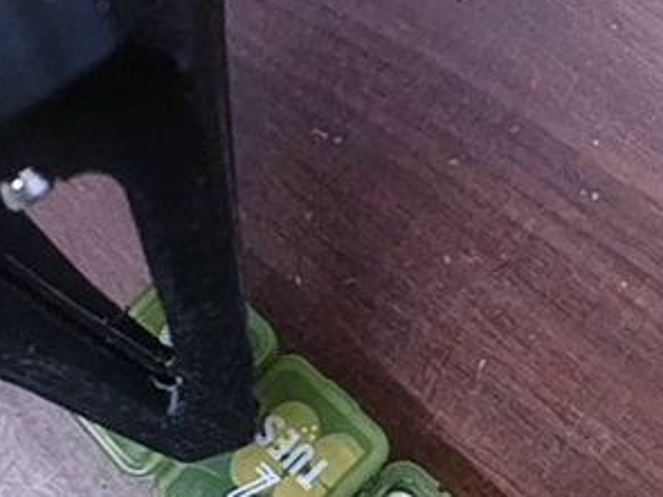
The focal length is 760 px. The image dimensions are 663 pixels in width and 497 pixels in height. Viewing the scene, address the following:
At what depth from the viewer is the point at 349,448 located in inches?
5.39

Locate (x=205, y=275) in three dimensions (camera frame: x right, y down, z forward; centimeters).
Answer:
(-1.5, 0.3, 9.3)

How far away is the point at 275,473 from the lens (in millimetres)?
135

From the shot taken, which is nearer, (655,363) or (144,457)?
(144,457)

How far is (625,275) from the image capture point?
0.554 feet

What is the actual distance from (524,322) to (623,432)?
33mm

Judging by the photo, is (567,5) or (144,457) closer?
(144,457)

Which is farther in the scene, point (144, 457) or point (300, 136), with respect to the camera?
point (300, 136)

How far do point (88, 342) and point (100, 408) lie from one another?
0.033 feet

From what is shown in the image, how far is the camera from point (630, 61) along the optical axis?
189 millimetres

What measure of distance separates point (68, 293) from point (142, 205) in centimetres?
3.9

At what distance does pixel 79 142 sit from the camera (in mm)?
73

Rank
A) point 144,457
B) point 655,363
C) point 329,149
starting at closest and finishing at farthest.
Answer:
point 144,457, point 655,363, point 329,149

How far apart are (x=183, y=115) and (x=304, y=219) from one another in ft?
0.35

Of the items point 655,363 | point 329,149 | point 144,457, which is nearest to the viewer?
point 144,457

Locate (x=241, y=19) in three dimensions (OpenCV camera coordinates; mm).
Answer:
(-25, -63, 203)

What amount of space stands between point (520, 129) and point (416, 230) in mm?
38

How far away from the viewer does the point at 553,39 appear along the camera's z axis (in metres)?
0.19

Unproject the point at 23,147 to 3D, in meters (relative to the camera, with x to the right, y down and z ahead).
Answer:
(-0.031, -0.010, 0.071)

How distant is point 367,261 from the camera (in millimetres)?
175

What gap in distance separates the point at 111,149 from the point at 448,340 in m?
0.11

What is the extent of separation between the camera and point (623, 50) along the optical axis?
7.50 inches

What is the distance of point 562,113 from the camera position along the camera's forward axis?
7.28 inches
